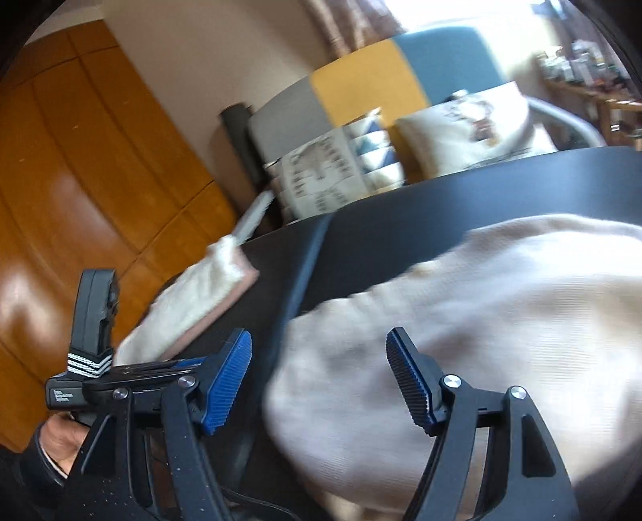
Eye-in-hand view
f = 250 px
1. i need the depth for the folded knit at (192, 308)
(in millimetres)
458
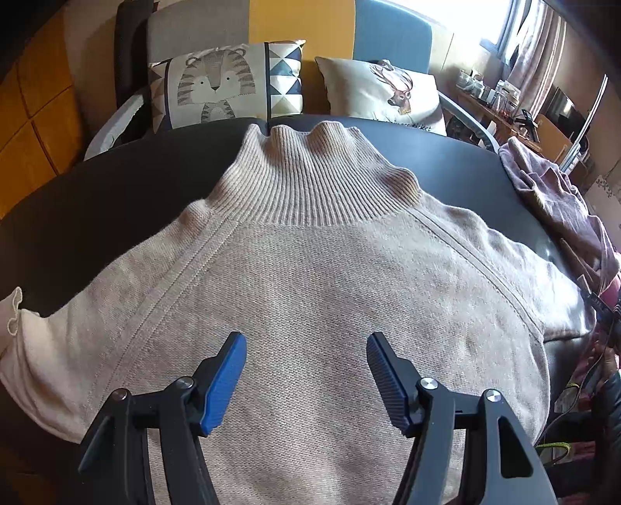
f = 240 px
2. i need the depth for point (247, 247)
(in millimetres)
196
